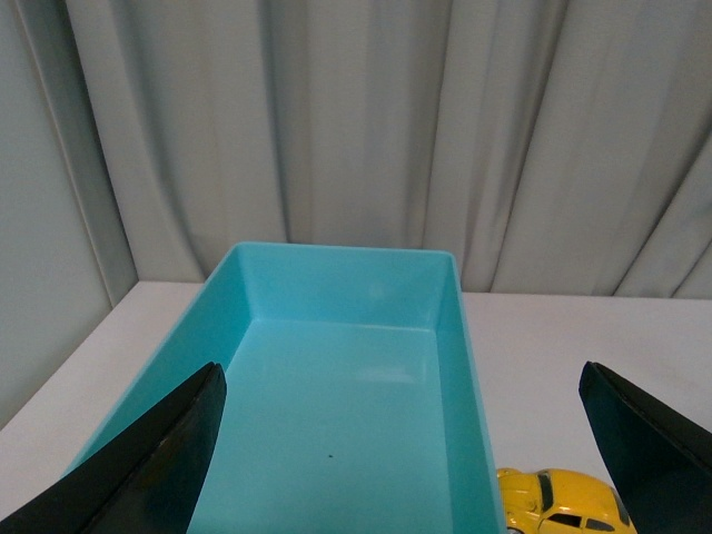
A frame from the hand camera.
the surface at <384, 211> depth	518 millimetres
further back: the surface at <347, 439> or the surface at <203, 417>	the surface at <347, 439>
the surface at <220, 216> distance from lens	542 millimetres
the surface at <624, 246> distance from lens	540 millimetres
